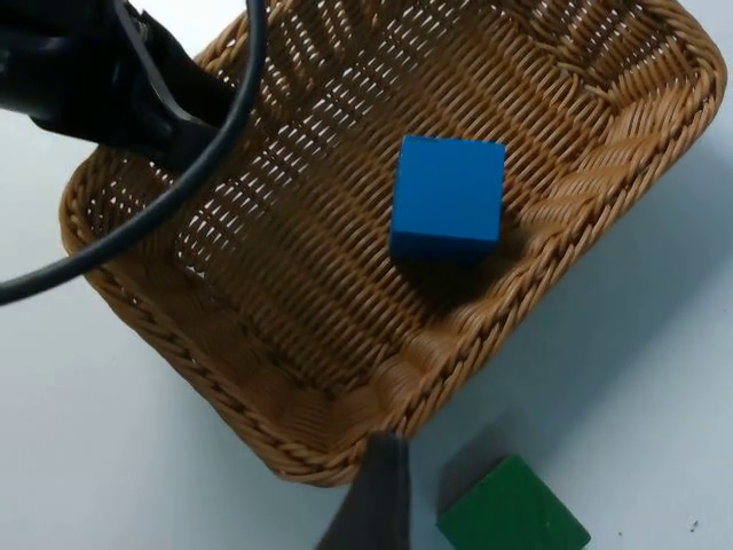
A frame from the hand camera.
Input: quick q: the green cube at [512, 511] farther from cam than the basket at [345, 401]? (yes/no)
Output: No
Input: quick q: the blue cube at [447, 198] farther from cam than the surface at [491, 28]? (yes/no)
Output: No
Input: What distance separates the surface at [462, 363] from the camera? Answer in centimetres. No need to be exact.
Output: 29 centimetres
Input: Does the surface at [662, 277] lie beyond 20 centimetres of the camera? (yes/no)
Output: Yes
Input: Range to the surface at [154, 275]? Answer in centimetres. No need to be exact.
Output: 36 centimetres
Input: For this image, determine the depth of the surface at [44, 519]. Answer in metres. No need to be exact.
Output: 0.38 metres
